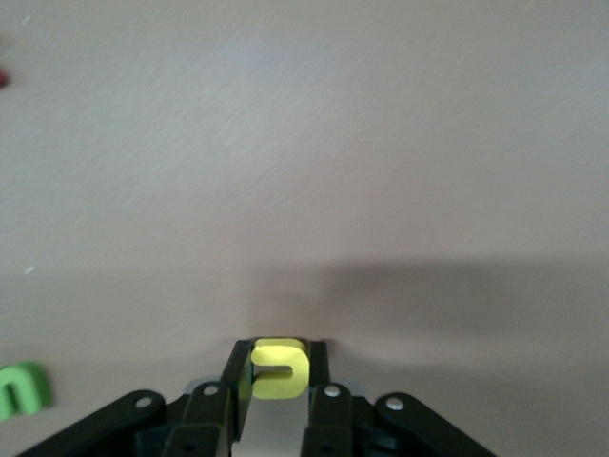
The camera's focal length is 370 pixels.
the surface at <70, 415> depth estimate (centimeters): 18.0
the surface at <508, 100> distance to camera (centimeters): 15.1
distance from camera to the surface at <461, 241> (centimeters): 15.7
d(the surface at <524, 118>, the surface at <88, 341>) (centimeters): 22.1
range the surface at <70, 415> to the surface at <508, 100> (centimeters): 24.9
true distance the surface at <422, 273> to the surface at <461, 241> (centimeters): 2.1
